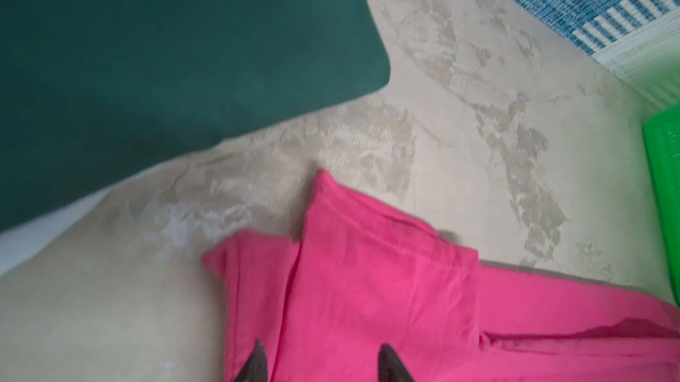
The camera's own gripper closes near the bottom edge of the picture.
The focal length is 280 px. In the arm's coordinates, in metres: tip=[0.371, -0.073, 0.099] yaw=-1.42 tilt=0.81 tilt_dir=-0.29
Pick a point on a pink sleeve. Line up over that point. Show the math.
Pink sleeve: pixel (253, 260)
Going straight down, the gripper lands at: (271, 326)
Gap right in the image ≈ -0.012 m
Gap up in the image ≈ 0.033 m
Image right, in the arm's axes = (cos(yaw), sin(yaw)) = (cos(-1.42), sin(-1.42)) = (0.150, -0.989)
Image up, in the arm's axes = (-sin(yaw), cos(yaw)) = (0.989, 0.150)
Move = gap right × image right + gap up × image up = -0.012 × (0.150, -0.989) + 0.033 × (0.989, 0.150) = (0.031, 0.017) m
New position = tip + move = (0.371, -0.073) + (0.031, 0.017) = (0.402, -0.056) m
Length of the move = √(0.031² + 0.017²) = 0.035 m
Lined up before the move (within 0.02 m)? 0.035 ≥ 0.02, so no
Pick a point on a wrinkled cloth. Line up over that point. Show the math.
Wrinkled cloth: pixel (541, 360)
Going straight down, the gripper lands at: (271, 326)
Gap right in the image ≈ 0.255 m
Gap up in the image ≈ -0.048 m
Image right, in the arm's axes = (cos(yaw), sin(yaw)) = (cos(-1.42), sin(-1.42)) = (0.150, -0.989)
Image up, in the arm's axes = (-sin(yaw), cos(yaw)) = (0.989, 0.150)
Move = gap right × image right + gap up × image up = 0.255 × (0.150, -0.989) + (-0.048) × (0.989, 0.150) = (-0.009, -0.259) m
New position = tip + move = (0.371, -0.073) + (-0.009, -0.259) = (0.362, -0.332) m
Length of the move = √((-0.009)² + (-0.259)²) = 0.259 m
Lined up before the move (within 0.02 m)? 0.259 ≥ 0.02, so no
